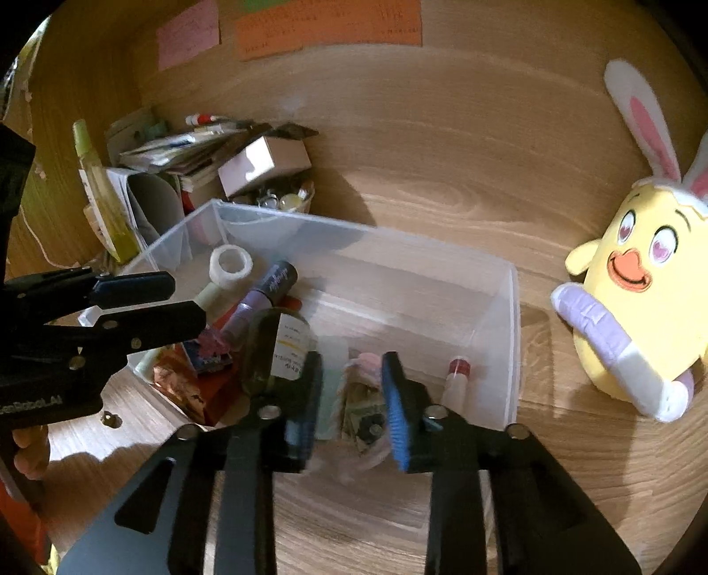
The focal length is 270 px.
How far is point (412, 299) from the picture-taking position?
20.3 cm

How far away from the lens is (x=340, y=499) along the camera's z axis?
0.125m

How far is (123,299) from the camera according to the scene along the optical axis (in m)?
0.118

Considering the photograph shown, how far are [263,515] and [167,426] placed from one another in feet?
0.547

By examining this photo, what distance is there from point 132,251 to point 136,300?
9.02 inches

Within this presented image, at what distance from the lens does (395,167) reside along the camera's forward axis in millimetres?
251

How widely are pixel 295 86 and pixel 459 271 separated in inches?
9.77

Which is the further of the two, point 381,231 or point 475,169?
point 475,169

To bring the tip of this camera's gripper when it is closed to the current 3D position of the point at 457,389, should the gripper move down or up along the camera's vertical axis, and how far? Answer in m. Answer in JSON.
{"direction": "down", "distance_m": 0.024}

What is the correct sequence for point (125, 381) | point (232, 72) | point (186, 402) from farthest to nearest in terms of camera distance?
point (232, 72)
point (125, 381)
point (186, 402)

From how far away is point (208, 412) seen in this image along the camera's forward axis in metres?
0.140

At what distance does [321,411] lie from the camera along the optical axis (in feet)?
0.495

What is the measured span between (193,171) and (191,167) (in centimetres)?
1.4

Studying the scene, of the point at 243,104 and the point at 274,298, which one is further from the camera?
the point at 243,104

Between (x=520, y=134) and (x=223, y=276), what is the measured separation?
0.950ft

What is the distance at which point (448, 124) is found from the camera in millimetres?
200

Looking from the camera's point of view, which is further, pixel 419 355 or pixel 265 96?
pixel 265 96

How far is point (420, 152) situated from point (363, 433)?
0.239 meters

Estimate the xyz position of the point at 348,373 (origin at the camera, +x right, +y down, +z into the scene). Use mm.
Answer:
(0, 51, 169)

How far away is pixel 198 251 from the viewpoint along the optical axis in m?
0.221

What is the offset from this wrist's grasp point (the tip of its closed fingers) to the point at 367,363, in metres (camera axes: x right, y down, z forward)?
(0.012, 0.011, 0.053)

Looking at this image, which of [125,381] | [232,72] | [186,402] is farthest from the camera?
[232,72]

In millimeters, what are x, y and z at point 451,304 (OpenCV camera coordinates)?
(74, 7, 189)

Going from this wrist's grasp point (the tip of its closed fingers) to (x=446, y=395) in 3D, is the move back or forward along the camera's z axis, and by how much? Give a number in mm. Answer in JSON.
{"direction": "forward", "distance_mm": 29}

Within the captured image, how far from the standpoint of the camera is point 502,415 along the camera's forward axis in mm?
92

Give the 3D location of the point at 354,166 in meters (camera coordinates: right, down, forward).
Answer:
(0.006, -0.135, 0.267)

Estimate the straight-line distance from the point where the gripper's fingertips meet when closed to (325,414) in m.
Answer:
0.042
